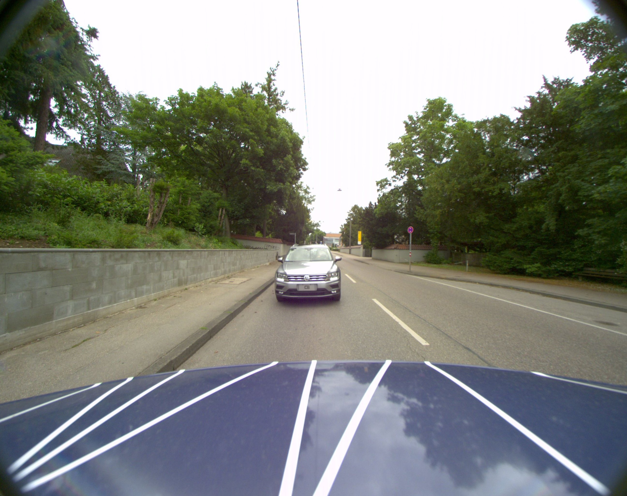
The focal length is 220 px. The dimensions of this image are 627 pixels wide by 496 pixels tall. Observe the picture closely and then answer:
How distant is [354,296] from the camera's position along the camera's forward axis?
7291 millimetres

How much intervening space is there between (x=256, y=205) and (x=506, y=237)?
18.3m

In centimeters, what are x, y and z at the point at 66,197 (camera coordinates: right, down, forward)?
(-759, -163, 673)

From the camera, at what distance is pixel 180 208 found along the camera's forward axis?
35.5ft

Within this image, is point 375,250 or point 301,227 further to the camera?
point 375,250

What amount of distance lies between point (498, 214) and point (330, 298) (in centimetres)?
1445

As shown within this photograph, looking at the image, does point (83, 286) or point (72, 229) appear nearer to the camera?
point (83, 286)

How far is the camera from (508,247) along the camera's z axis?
45.7 ft

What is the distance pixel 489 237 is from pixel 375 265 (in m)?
9.24

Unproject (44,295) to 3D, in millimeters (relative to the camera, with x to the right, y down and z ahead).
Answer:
(-3886, 644, 3166)

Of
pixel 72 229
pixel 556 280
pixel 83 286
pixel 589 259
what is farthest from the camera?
pixel 556 280

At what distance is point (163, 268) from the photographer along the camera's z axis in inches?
224

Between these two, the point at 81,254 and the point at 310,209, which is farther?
the point at 310,209

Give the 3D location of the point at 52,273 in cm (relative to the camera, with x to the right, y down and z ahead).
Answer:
(-388, 34, 326)

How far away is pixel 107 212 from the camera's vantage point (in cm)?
786

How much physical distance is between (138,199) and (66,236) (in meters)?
5.04

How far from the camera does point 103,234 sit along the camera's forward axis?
21.2ft

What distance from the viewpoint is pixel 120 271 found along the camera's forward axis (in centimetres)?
440

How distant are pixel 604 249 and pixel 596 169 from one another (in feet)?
12.1

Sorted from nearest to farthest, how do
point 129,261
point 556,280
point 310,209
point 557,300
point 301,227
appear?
point 129,261, point 557,300, point 556,280, point 301,227, point 310,209

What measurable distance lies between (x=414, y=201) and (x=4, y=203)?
91.5 feet

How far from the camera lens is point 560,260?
12.3m

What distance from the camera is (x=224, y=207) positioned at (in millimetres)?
14997
